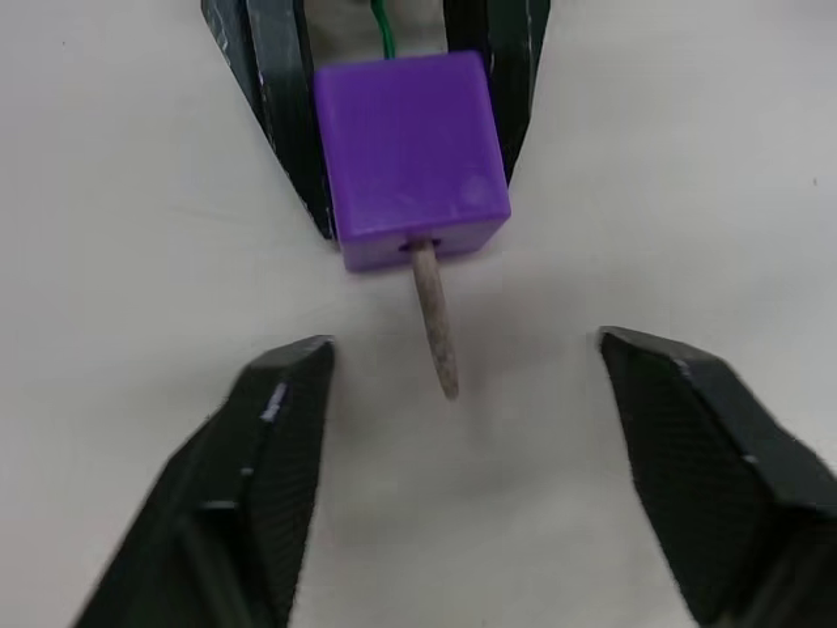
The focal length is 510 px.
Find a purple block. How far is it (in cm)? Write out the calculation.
Position in the image: (413, 160)
Opposite edges: (397, 61), (427, 238)
Apparent size = sqrt((427 - 397)^2 + (238 - 61)^2) = 180 px
Physical size ≈ 3.1 cm
Distance from the camera = focal length * physical size / apparent size = 510 * 3.1 / 180 = 8.8 cm
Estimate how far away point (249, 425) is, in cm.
6.6
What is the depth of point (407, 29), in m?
0.111
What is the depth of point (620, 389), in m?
0.099
